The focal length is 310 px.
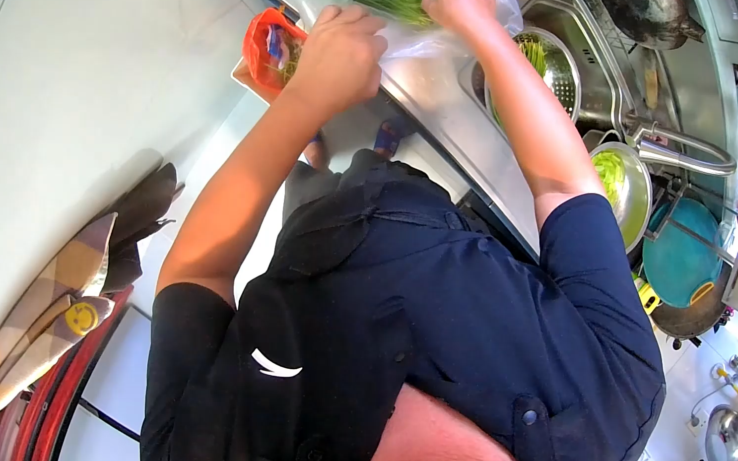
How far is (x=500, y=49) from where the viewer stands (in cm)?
28.9

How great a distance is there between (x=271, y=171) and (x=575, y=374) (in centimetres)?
32.2

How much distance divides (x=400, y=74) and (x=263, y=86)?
0.961 ft

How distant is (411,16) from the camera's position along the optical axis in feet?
1.270

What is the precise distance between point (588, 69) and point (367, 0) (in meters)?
0.657

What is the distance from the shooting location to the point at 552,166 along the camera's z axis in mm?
286

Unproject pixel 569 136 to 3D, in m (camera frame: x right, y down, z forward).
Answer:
(0.221, -0.098, 0.271)

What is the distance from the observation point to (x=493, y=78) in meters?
0.311

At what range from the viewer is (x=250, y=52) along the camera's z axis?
0.495m

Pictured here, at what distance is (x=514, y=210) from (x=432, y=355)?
526mm

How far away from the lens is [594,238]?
0.240 m

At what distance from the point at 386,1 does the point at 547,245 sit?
1.355 feet

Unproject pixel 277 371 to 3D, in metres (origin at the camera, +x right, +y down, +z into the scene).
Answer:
(-0.063, 0.098, 0.189)

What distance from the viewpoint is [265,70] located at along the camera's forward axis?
56.7 cm

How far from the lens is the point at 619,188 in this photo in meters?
0.714

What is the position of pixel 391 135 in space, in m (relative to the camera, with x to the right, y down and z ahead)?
(0.094, -0.401, 1.249)

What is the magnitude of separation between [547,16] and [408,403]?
2.790 feet

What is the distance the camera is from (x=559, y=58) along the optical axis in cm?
60.8
